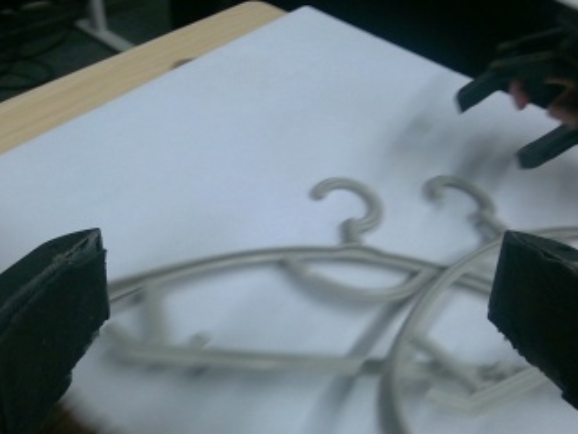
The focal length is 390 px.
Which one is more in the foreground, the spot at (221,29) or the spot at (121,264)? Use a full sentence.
Of the spot at (221,29) and the spot at (121,264), the lower depth value goes to the spot at (121,264).

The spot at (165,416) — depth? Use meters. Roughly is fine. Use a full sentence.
The distance between the camera and the spot at (165,416) comes out to 0.22 metres.

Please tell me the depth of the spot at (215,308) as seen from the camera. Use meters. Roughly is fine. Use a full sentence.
From the viewpoint of this photo, the spot at (215,308) is 0.28 metres away.

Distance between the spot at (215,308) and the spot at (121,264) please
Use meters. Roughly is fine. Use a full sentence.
The distance separating the spot at (215,308) and the spot at (121,264) is roughly 0.08 metres.

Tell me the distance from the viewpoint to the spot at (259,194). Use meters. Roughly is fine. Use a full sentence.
The range from the camera to the spot at (259,194) is 0.35 metres.

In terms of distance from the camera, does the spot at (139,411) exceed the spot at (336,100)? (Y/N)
N

